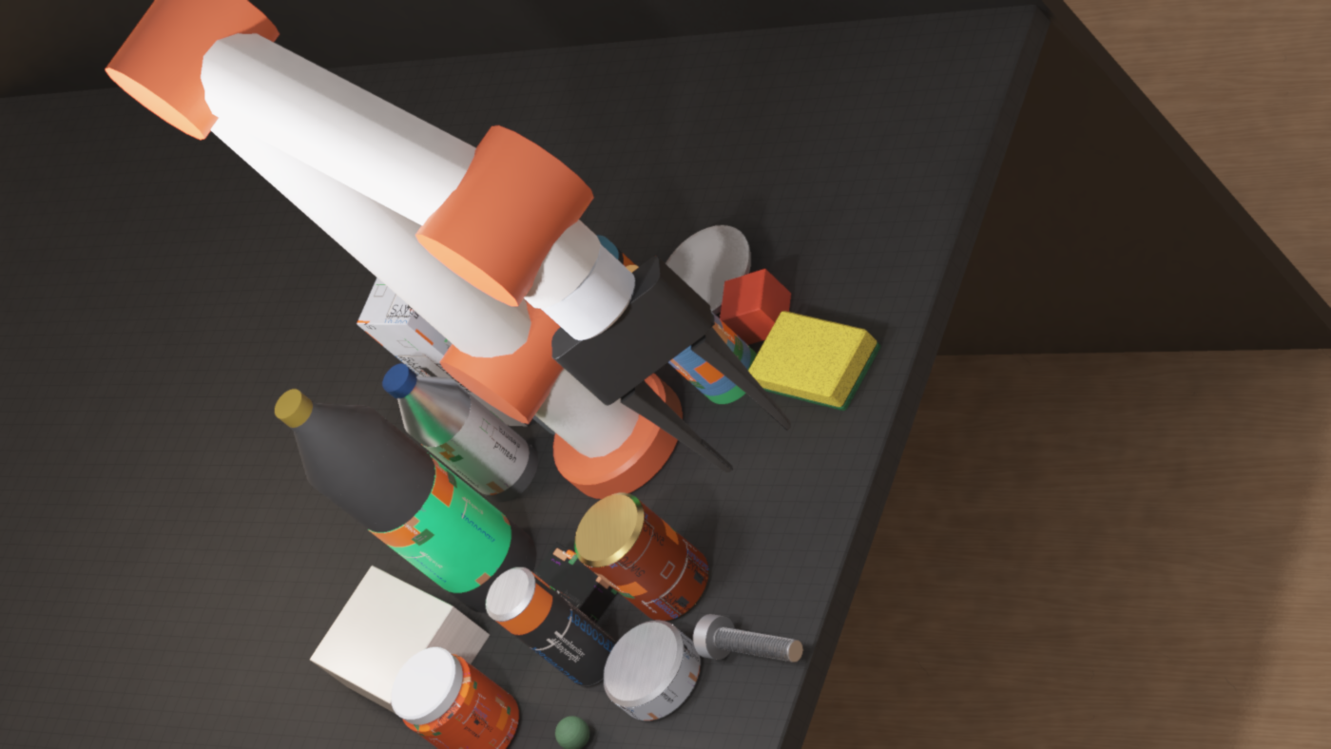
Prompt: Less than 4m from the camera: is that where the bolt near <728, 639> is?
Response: yes

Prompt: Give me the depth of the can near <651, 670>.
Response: 3.3m

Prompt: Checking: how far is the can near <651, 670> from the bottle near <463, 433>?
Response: 0.3m

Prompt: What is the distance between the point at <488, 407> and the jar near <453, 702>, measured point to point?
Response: 0.4m

